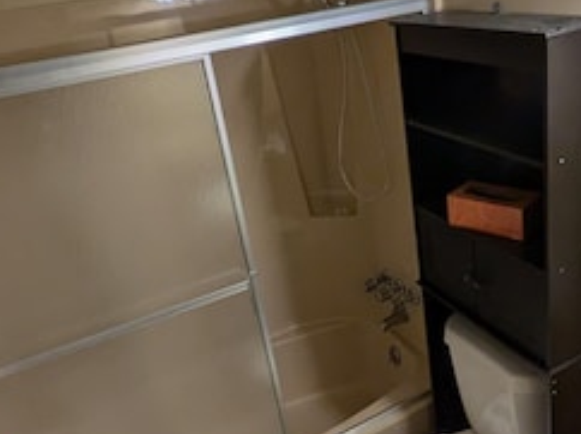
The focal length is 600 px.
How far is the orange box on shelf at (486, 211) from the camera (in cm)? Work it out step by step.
Opposite edges: (445, 199), (527, 217)
True size ≈ 20.5 cm
Size in the image = √((527 - 445)² + (217 - 199)²) = 84 px
Distance from the camera = focal length · true size / size in the image = 600 · 20.5 / 84 = 146.4 cm
